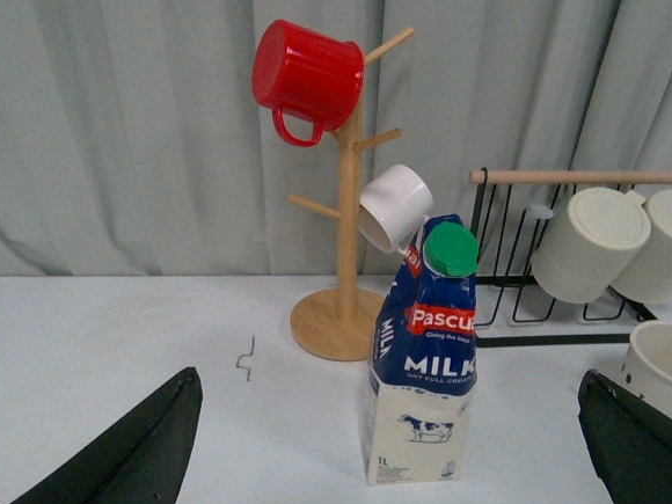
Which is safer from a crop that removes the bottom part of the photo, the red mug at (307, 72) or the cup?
The red mug
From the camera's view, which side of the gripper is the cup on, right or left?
Right
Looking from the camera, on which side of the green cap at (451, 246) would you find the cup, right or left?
Right
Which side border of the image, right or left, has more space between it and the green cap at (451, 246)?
Left
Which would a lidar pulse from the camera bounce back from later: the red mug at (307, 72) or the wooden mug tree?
The wooden mug tree
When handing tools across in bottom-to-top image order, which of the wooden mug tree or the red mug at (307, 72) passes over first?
The wooden mug tree
